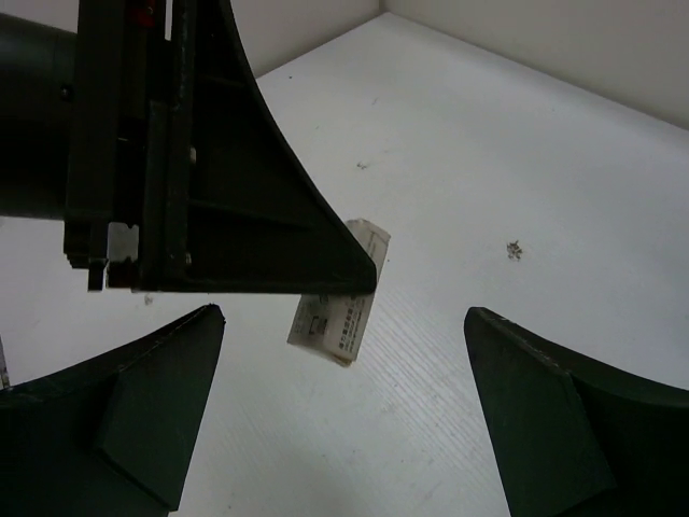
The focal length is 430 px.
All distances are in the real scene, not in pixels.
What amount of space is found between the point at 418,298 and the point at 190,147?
0.294 meters

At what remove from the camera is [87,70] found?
10.0cm

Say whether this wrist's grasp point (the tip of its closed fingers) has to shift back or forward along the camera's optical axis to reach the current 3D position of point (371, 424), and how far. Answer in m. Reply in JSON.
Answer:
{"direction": "forward", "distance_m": 0.167}

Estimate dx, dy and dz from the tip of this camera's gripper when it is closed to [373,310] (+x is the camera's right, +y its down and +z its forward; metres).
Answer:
(0.029, 0.027, 0.227)

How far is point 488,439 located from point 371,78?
50.6cm

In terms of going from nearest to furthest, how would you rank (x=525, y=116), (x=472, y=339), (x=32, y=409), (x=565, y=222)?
(x=32, y=409)
(x=472, y=339)
(x=565, y=222)
(x=525, y=116)

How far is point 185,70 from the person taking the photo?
0.113 metres

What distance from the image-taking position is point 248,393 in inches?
13.55

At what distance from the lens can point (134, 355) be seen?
9.7cm

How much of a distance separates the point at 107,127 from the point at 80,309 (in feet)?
1.289

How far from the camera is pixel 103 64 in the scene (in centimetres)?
10.2

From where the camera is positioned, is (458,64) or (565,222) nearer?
(565,222)

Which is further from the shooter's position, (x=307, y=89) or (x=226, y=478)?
(x=307, y=89)

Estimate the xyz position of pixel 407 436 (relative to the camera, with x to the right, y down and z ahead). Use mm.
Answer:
(49, 131, 307)

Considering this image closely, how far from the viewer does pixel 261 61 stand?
0.676m

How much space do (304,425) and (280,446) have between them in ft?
0.074

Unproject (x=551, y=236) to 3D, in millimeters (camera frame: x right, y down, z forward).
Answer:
(199, -19, 398)

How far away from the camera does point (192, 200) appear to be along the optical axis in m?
0.116

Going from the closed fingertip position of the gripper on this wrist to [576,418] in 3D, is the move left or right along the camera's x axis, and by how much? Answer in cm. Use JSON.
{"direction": "right", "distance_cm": 4.3}

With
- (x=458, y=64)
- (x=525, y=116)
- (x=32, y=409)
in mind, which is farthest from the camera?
(x=458, y=64)

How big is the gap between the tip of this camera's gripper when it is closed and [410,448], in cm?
19.8

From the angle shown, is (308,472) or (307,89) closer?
(308,472)

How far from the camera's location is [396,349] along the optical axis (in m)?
0.350

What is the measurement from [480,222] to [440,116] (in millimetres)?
183

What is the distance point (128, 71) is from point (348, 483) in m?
0.282

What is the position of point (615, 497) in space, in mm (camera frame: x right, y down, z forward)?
(45, 39, 68)

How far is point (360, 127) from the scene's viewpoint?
0.545 metres
